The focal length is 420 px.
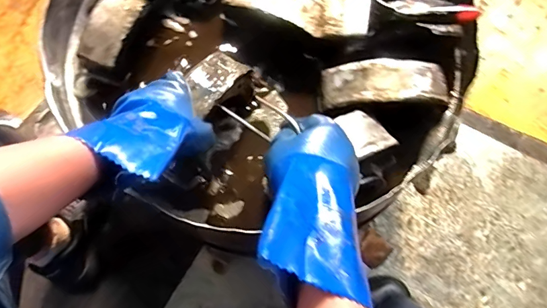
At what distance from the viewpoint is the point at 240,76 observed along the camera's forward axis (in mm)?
552

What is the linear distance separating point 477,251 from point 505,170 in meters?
0.186

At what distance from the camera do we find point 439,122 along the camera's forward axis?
22.64 inches

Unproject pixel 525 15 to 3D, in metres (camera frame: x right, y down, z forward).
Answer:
(0.657, -0.362, 1.092)

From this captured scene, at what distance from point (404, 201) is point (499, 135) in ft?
0.878

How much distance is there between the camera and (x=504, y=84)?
40.12 inches

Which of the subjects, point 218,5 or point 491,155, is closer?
point 218,5

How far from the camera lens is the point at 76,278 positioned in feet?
2.545

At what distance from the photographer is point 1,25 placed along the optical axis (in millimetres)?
1097

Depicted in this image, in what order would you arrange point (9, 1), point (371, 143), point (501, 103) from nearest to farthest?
point (371, 143) → point (501, 103) → point (9, 1)

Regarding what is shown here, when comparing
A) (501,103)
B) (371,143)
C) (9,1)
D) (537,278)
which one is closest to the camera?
(371,143)

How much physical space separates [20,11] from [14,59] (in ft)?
0.512

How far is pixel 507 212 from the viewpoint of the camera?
33.97 inches

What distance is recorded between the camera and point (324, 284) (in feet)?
0.987

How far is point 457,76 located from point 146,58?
0.457 m

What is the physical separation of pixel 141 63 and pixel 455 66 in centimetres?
46.1

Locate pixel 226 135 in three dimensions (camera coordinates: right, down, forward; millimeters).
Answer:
(-67, -26, 593)

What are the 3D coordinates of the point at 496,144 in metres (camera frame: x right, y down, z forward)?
(0.483, -0.021, 0.904)

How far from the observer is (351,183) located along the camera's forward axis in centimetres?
36.3

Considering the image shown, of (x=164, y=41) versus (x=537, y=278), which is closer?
(x=164, y=41)

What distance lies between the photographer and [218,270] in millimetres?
825

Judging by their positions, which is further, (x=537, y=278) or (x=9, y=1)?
(x=9, y=1)

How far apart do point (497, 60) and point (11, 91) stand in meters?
1.204
